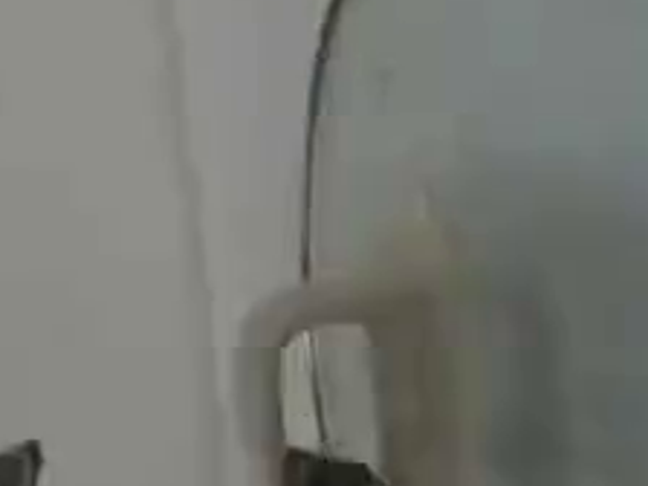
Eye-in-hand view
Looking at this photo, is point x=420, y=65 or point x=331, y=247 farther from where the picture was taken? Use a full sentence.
Given point x=420, y=65 and point x=331, y=247, the farther one from the lens is point x=331, y=247.

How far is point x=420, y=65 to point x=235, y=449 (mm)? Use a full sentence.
A straight line from point x=420, y=65 to point x=235, y=449 would be 355 millimeters long.

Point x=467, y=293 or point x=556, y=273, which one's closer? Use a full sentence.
Point x=556, y=273 and point x=467, y=293 differ in depth, and the closer of them is point x=556, y=273.

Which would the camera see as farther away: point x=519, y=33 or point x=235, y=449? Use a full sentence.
Depth comparison of point x=519, y=33 and point x=235, y=449: the farther is point x=235, y=449.

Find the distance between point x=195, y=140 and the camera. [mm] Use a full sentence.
The camera sees point x=195, y=140 at a depth of 540 millimeters.

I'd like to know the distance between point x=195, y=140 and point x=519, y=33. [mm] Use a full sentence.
The distance separating point x=195, y=140 and point x=519, y=33 is roughly 331 millimeters.

